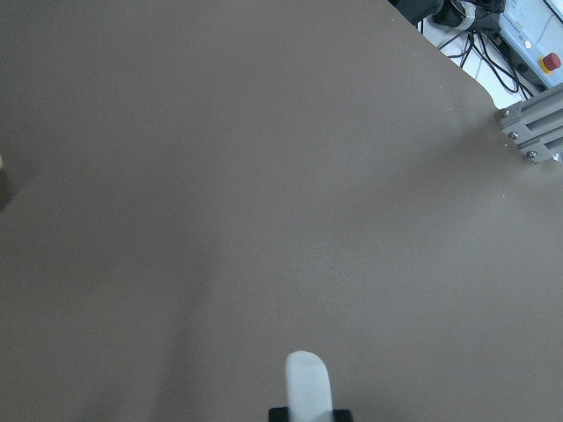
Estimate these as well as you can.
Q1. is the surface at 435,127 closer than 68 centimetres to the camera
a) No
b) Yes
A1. b

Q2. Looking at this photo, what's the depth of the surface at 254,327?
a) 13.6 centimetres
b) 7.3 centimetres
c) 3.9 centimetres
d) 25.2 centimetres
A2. d

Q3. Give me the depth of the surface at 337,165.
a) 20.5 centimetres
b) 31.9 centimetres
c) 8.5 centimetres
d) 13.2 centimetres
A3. b

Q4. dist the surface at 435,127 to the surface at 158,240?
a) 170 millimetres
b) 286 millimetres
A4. b

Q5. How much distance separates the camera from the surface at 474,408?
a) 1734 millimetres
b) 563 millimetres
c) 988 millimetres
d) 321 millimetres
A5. d

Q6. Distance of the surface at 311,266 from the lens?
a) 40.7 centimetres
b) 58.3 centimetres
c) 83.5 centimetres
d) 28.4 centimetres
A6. d

